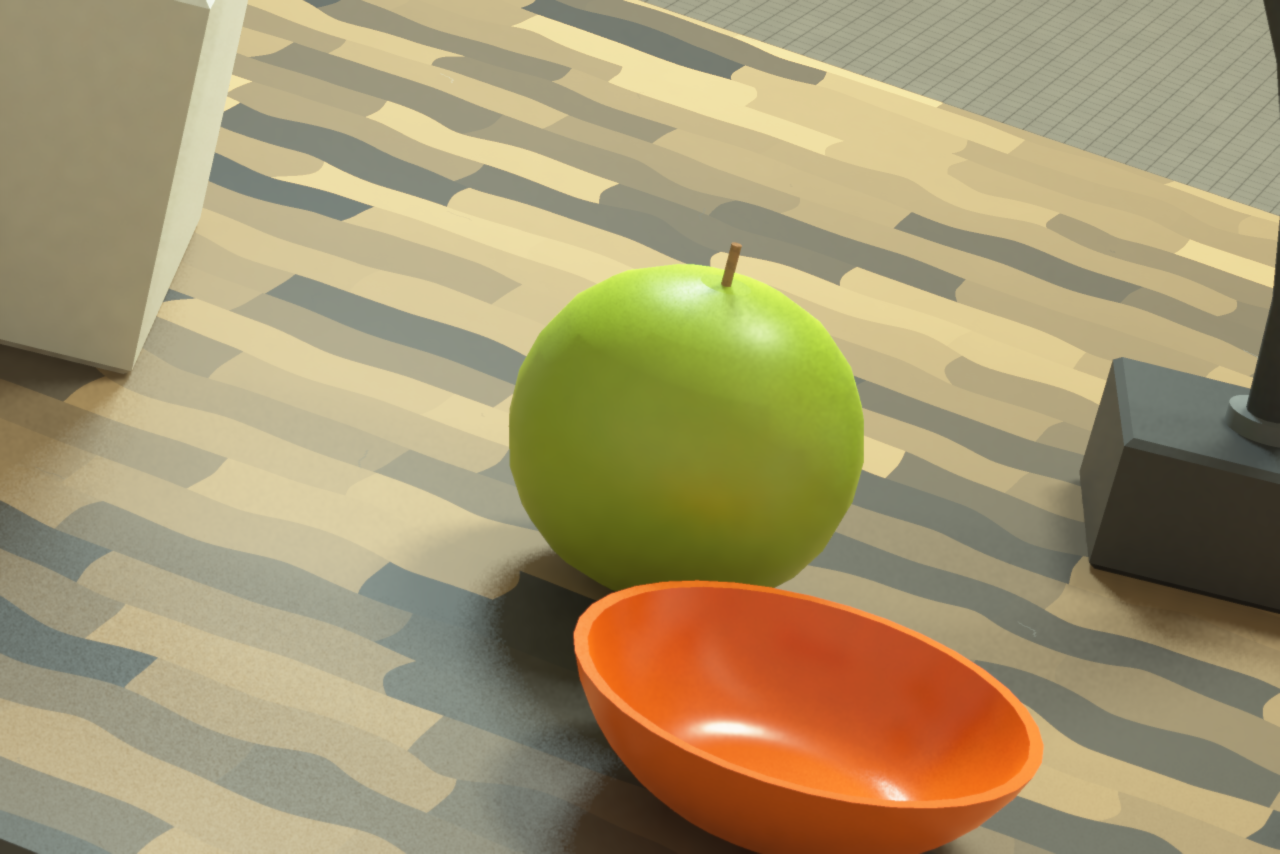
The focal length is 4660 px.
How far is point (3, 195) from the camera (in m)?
1.132
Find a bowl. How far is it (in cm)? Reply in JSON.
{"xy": [800, 719], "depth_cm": 103.6}
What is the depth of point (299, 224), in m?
1.280
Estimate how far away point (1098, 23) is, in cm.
516.0
